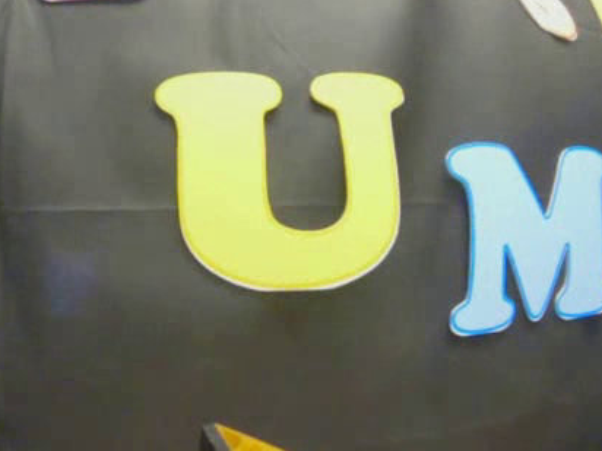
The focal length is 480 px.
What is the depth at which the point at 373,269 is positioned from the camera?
644 mm

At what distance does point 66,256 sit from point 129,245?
0.291 feet

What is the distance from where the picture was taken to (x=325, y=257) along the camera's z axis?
61.9cm

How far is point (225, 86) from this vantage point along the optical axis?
630 millimetres

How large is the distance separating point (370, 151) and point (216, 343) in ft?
1.180

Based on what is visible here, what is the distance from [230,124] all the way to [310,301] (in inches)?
11.36

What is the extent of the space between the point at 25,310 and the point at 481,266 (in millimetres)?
669

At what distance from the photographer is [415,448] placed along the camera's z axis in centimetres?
64.7

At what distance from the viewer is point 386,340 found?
25.38 inches

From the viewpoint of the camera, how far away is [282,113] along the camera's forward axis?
648 millimetres

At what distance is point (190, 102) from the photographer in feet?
2.027

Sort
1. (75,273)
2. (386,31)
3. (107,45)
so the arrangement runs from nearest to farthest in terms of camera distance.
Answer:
(75,273)
(107,45)
(386,31)

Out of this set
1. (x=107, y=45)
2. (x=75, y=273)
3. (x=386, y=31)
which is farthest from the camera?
(x=386, y=31)

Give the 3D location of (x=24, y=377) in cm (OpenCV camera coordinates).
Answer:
(-36.1, 24.7, 52.6)

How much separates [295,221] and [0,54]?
550 mm

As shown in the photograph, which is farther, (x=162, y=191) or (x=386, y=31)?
(x=386, y=31)

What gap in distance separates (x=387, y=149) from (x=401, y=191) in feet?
0.225

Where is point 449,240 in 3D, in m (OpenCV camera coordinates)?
(0.228, 0.024, 0.681)

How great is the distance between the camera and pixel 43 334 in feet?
1.771

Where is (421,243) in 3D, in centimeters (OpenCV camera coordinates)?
(17.9, 2.8, 66.9)

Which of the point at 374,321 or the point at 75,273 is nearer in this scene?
the point at 75,273

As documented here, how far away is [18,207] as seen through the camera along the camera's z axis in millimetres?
556
